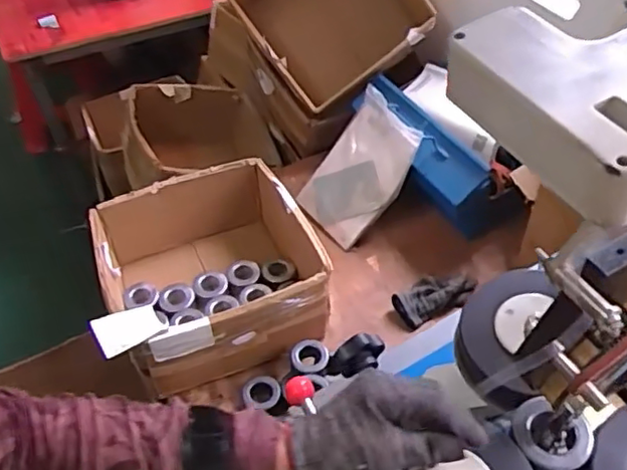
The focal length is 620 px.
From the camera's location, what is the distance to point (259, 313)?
92.9cm

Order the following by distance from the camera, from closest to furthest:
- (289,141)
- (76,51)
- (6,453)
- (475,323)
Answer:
(6,453)
(475,323)
(289,141)
(76,51)

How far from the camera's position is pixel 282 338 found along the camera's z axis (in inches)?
38.71

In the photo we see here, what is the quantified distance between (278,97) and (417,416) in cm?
102.4

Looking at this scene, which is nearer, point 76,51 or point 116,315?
point 116,315

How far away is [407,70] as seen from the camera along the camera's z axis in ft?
4.61

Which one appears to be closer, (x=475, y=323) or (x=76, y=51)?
(x=475, y=323)

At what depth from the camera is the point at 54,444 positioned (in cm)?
43.5

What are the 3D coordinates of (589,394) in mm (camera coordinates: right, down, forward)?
(199, 115, 444)

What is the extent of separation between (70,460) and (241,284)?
678 millimetres

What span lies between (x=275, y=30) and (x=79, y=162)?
1291mm

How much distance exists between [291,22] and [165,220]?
1.653ft

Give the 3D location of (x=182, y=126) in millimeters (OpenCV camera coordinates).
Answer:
(-348, -289, 1634)

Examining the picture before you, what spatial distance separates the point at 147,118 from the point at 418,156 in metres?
0.77

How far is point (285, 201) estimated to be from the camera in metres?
1.08

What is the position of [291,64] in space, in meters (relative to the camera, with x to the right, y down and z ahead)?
(-0.046, -0.360, 1.302)

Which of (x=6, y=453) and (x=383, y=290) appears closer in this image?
(x=6, y=453)

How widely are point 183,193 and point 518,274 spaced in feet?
2.27

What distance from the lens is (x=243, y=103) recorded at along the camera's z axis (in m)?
1.64

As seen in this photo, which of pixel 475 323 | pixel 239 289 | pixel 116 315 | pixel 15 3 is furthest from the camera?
pixel 15 3

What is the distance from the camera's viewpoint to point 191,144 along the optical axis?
1682mm

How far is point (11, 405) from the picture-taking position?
1.424 feet

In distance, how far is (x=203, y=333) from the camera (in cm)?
90.2
